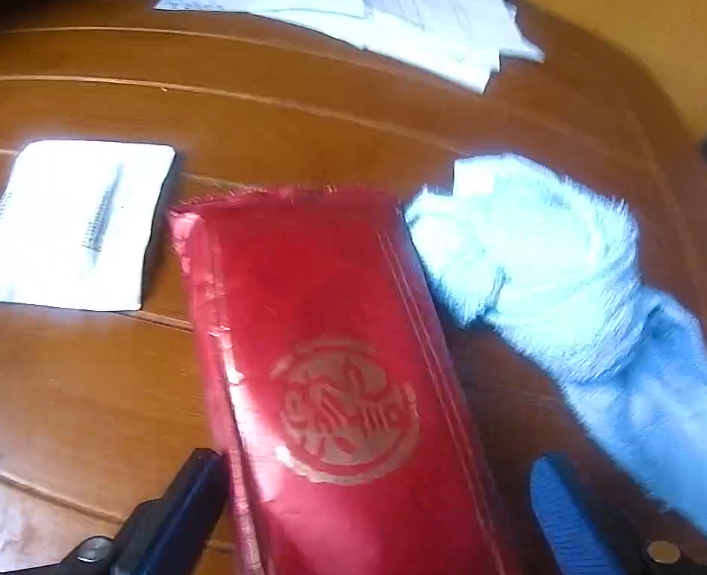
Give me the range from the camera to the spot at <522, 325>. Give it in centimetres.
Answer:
roughly 14.1 cm
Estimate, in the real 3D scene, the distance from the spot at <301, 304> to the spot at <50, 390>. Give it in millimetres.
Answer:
roughly 85 mm
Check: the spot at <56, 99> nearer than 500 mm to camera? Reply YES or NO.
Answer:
YES
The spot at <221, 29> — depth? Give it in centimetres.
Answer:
roughly 25.3 cm
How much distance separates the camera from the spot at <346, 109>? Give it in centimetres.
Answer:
roughly 22.6 cm
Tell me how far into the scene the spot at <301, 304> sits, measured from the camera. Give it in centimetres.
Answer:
roughly 12.9 cm
